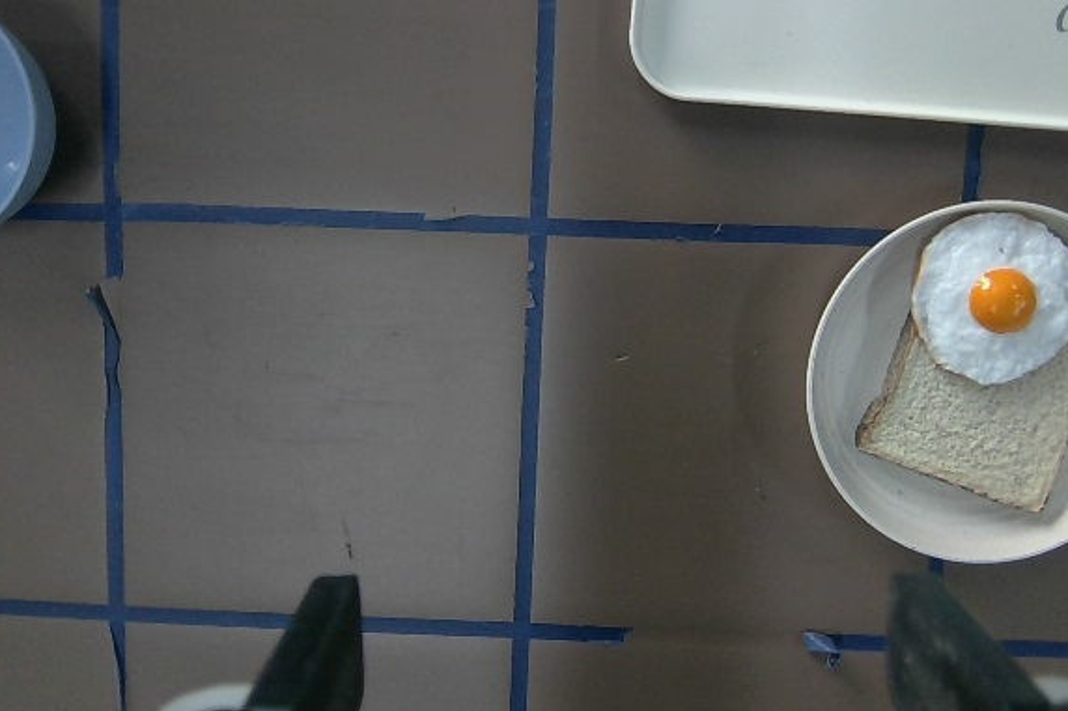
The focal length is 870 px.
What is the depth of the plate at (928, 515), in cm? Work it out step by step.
Real size ~ 19.8 cm
Edge pixels: (974, 202), (974, 562)
Size in pixels = 562 - 202 = 360 px
Depth = focal length * real size / size in pixels = 870 * 19.8 / 360 = 47.9 cm
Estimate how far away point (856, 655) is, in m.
0.51
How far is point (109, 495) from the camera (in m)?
0.50
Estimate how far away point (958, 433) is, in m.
0.48
